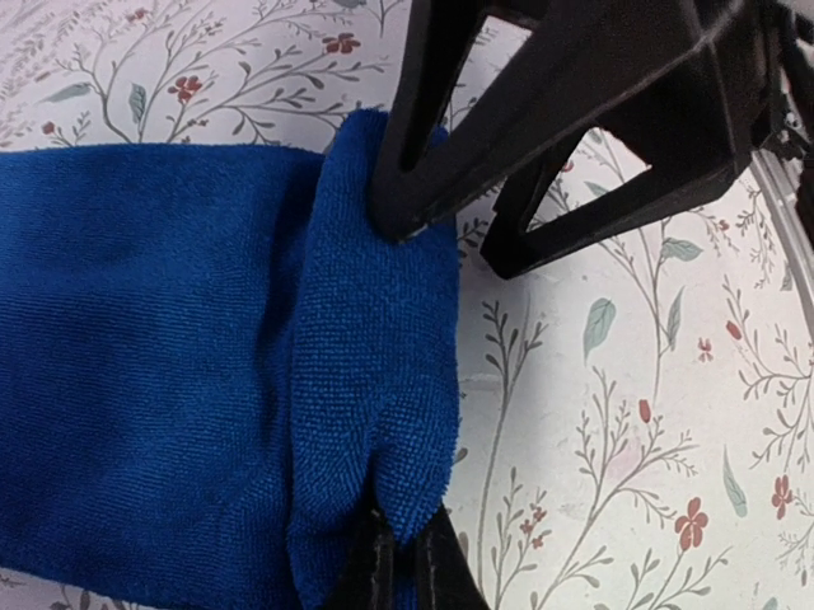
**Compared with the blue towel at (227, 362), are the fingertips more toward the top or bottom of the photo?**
bottom

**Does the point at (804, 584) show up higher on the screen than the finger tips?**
no

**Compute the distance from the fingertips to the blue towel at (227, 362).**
approximately 59 mm

